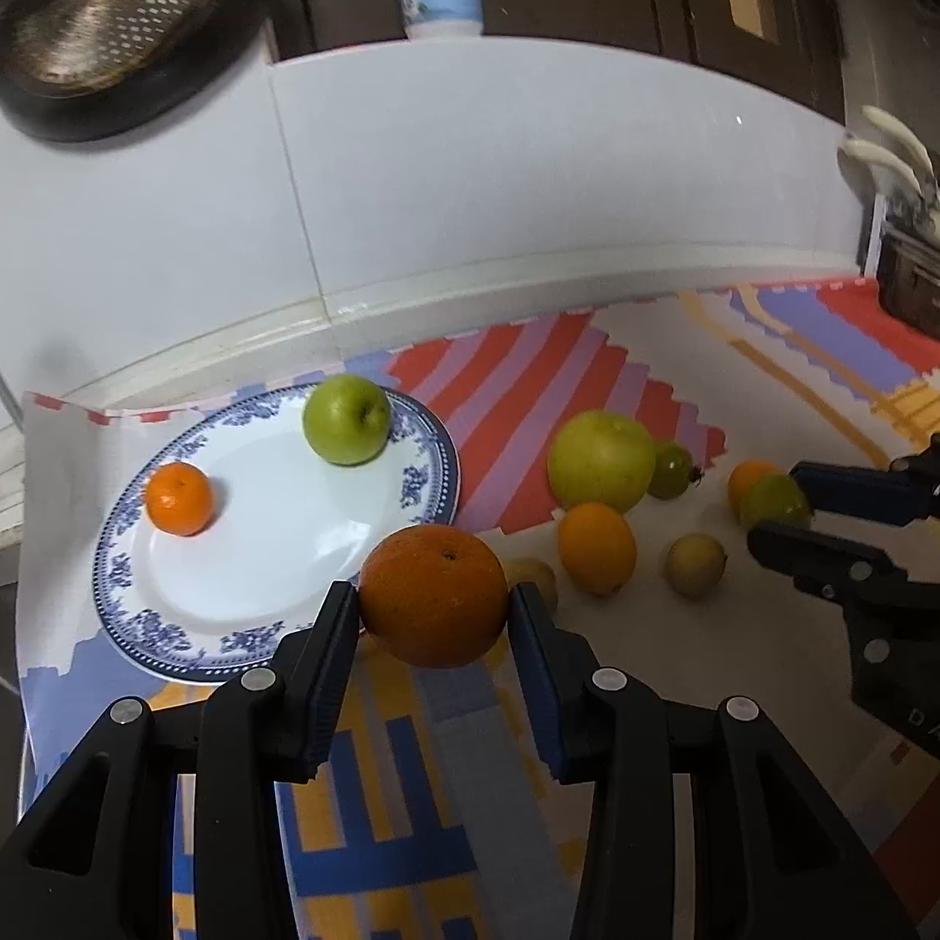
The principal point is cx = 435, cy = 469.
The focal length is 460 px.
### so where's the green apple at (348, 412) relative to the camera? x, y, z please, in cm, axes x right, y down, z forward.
(-4.4, -3.4, 23.5)

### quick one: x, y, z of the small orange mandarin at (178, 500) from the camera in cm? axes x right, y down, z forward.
(-13.4, 1.2, 21.6)

